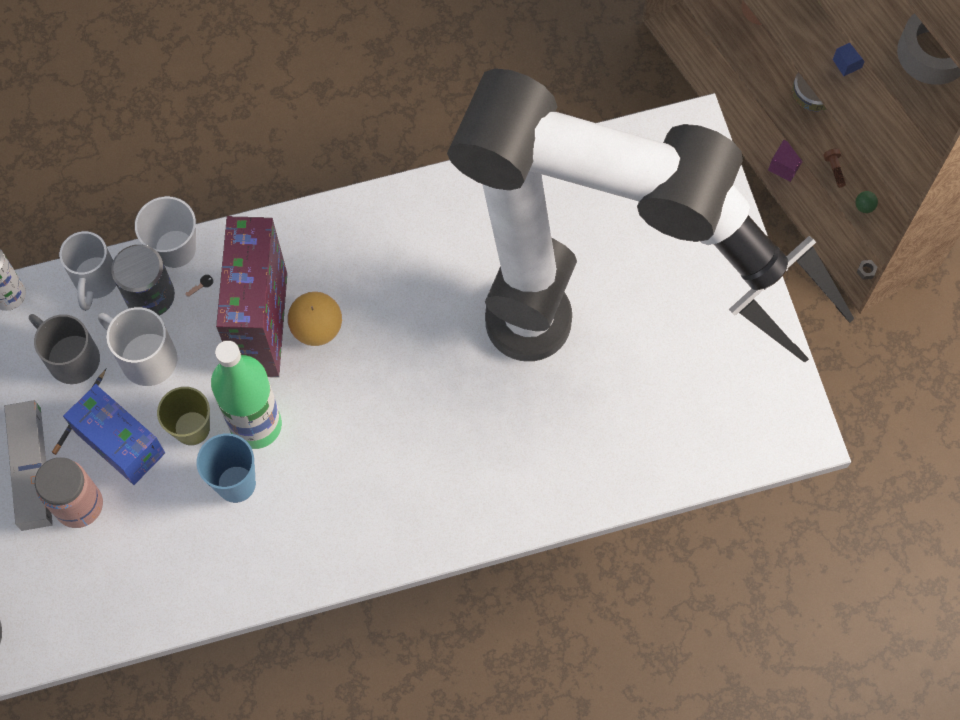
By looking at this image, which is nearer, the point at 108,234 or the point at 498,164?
the point at 498,164

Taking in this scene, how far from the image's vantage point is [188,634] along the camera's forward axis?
7.884 feet

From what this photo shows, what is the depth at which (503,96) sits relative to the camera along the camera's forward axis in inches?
78.53

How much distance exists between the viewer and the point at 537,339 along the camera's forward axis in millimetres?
2516

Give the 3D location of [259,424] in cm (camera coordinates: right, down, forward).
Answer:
(-30.6, 9.0, 240.3)

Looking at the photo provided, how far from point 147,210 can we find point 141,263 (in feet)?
0.34

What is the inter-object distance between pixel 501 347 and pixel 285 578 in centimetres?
45.5

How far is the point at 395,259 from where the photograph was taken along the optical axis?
2598 mm

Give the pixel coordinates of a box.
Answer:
(26, 463)

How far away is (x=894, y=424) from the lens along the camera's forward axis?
10.517 feet

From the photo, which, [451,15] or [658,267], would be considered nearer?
[658,267]

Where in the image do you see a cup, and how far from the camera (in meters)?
(168, 230), 2.605 meters

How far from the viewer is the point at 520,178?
6.583 feet

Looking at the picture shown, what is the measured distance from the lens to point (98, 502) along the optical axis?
2.43 m

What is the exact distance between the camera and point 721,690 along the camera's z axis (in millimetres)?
3037

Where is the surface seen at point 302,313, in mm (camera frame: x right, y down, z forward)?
(-255, -67, 2491)

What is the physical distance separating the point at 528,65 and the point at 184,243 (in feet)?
3.83

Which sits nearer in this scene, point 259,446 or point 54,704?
point 259,446

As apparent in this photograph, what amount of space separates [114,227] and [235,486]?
3.731 ft
